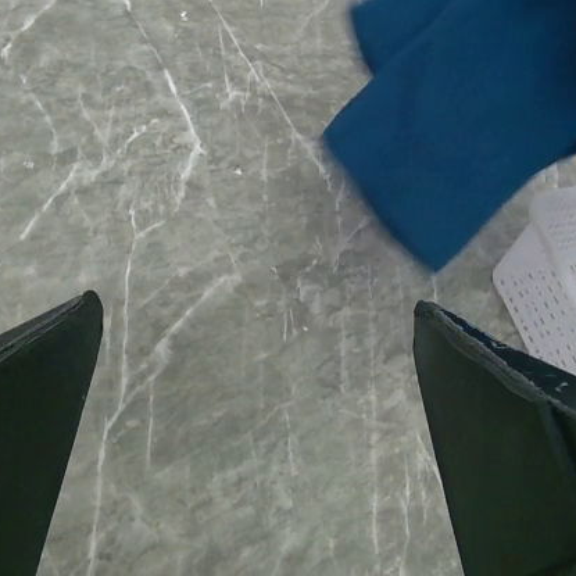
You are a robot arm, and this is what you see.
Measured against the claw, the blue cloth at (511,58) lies right.
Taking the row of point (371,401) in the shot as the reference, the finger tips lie above it.
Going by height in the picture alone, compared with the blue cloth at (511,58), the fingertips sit lower.
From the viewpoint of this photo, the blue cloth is 25.0 centimetres away.
